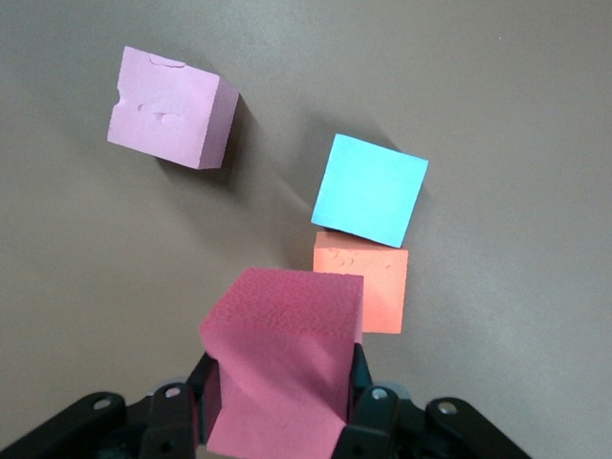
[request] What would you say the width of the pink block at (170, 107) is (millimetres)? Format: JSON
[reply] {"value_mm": 76}
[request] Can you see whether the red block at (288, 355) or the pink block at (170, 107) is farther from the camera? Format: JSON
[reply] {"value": "pink block"}
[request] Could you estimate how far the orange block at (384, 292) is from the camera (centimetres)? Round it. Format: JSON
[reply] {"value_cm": 25}
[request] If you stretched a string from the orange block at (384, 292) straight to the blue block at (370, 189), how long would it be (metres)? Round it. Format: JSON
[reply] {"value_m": 0.07}
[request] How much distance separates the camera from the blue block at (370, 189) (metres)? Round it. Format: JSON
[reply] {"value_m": 0.24}
